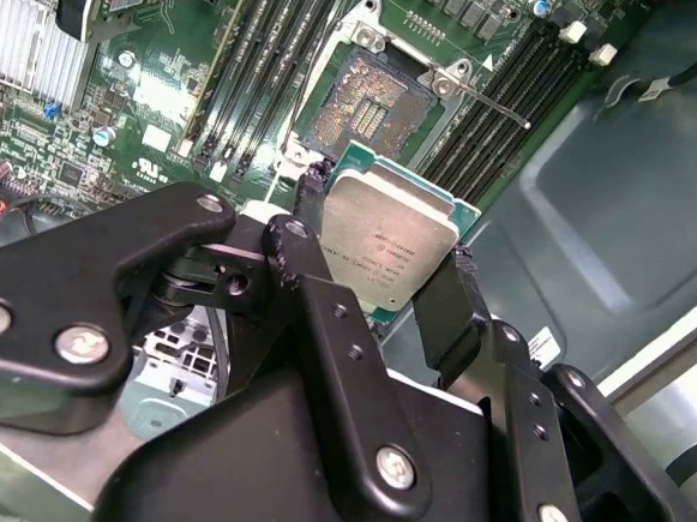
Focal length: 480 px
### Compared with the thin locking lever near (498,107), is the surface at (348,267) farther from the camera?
No

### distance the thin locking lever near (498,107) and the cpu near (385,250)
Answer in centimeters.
14.7 centimetres

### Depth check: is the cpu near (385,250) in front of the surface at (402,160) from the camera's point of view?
Yes

